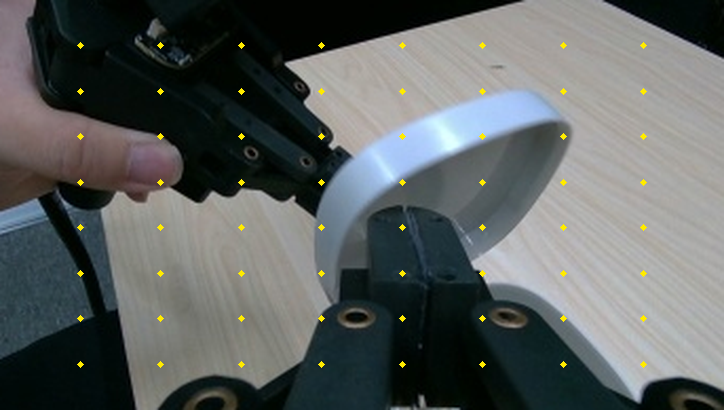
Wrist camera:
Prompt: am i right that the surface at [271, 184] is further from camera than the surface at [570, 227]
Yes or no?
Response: no

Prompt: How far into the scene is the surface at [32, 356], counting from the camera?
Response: ~0.315 metres

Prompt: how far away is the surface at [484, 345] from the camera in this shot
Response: ~0.066 metres

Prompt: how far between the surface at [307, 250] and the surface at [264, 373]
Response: ~0.084 metres

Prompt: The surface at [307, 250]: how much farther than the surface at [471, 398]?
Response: ~0.229 metres

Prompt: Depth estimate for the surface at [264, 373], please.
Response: ~0.247 metres

